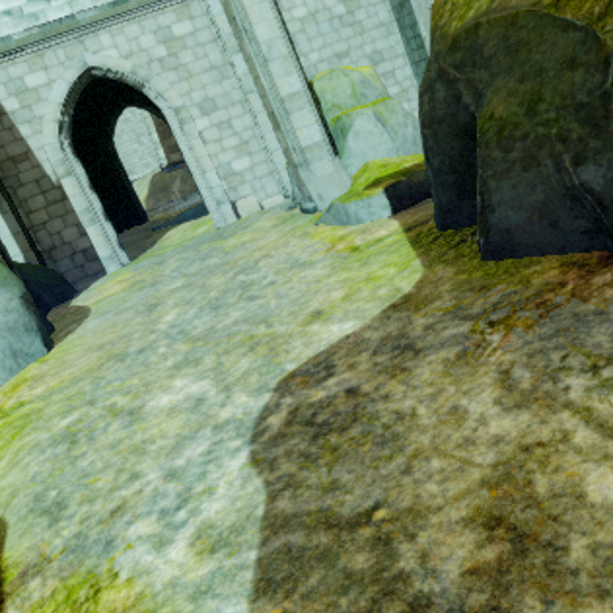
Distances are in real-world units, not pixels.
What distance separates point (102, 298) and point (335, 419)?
9.79 meters

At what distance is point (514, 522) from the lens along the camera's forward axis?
303 centimetres

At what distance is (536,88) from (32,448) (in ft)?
20.4

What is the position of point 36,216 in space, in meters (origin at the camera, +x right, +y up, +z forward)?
(-6.50, 2.27, 15.86)

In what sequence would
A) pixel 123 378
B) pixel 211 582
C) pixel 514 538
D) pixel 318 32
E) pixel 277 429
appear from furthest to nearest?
1. pixel 318 32
2. pixel 123 378
3. pixel 277 429
4. pixel 211 582
5. pixel 514 538

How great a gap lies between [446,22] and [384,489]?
588 cm

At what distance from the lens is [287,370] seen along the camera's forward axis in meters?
5.89

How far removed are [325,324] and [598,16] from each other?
13.0ft

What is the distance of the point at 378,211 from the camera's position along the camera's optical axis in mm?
10001

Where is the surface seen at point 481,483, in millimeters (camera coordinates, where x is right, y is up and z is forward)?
(952, -934, 3371)

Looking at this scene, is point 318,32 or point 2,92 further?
point 318,32

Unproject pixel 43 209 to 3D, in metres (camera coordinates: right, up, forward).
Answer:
(-6.33, 2.46, 15.86)

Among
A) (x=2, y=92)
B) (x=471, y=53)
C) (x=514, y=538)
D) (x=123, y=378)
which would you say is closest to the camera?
(x=514, y=538)

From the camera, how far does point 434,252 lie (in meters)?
7.29

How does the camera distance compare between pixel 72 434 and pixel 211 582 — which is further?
pixel 72 434

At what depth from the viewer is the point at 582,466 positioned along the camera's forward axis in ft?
10.3

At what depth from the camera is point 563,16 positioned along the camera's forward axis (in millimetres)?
5429

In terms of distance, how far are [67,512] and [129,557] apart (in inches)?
47.7

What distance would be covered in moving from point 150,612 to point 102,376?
15.9ft

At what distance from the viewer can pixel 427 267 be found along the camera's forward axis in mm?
6898

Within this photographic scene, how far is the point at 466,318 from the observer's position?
5285mm

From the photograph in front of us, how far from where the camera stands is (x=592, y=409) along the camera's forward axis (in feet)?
11.5

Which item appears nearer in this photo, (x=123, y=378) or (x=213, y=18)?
(x=123, y=378)
